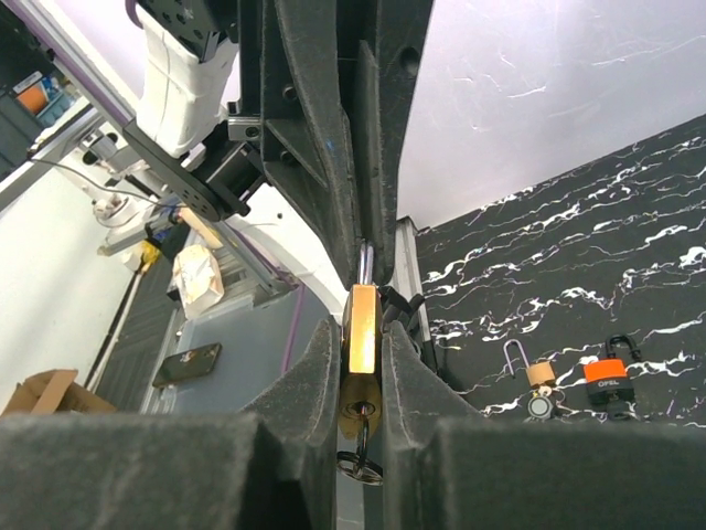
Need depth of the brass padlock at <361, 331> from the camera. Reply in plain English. Roughly 5.0 in.
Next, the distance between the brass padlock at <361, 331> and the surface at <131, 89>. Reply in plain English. Best guess: 29.2 in.
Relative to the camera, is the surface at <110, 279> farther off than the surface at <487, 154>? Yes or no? yes
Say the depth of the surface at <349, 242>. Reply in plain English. I'd estimate 6.7 in.
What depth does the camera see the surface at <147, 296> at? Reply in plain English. About 114.4 in from the camera.
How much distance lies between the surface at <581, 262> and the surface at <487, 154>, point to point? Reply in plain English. Looks like 10.3 in.
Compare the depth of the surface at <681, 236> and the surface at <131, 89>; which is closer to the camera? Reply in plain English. the surface at <681, 236>
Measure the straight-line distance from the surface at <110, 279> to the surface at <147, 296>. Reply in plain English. 9.0 in or so.
